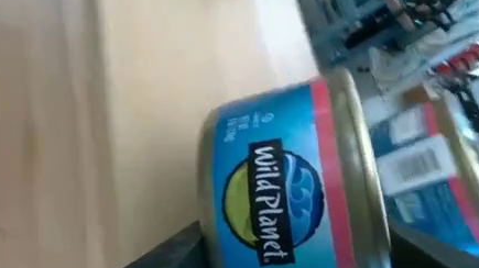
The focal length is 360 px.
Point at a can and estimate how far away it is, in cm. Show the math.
Pixel: (294, 216)
Opposite edges: (203, 233), (381, 199)
Apparent size = sqrt((381 - 203)**2 + (233 - 199)**2) = 181 px
Actual size ~ 4.4 cm
Distance = focal length * actual size / apparent size = 360 * 4.4 / 181 = 8.8 cm
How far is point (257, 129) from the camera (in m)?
0.09
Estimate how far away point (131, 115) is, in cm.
13.8
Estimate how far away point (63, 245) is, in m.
0.24
